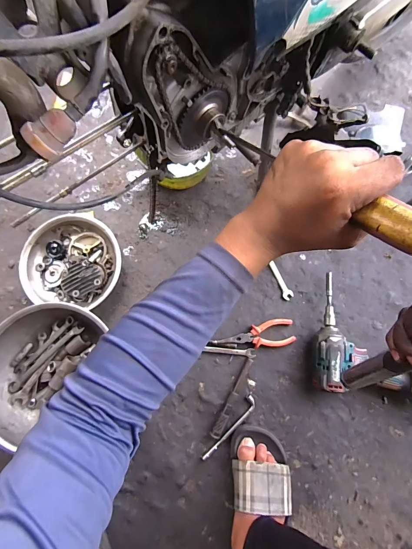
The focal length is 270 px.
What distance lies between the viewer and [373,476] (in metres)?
0.539

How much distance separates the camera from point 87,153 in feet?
2.164

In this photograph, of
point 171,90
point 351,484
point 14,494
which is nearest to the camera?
point 14,494

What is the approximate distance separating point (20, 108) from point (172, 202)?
43.6 cm

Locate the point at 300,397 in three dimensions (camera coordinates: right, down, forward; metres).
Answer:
(0.196, 0.255, 0.568)

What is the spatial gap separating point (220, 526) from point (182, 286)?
0.553 m

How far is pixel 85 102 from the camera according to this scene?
19.6 cm

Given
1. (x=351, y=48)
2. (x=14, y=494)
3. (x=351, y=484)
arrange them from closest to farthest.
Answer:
(x=14, y=494), (x=351, y=48), (x=351, y=484)

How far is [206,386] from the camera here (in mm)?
574

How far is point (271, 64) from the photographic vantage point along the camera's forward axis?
345 millimetres

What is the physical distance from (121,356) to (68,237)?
490 millimetres

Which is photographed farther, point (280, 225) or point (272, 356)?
point (272, 356)

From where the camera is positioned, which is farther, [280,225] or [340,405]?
[340,405]

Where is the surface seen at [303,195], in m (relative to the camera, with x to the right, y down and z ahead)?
(0.071, -0.058, 0.202)

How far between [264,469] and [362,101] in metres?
0.840

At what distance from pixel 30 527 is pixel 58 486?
2.3cm

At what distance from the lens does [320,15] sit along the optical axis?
0.233m

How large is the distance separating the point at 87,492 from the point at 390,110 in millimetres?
868

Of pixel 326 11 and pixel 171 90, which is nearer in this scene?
pixel 326 11

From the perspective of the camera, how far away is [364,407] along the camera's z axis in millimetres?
559

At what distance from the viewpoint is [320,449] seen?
1.803 ft

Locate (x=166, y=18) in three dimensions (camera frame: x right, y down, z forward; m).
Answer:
(-0.030, -0.196, 0.210)

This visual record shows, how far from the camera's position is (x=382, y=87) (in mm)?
680
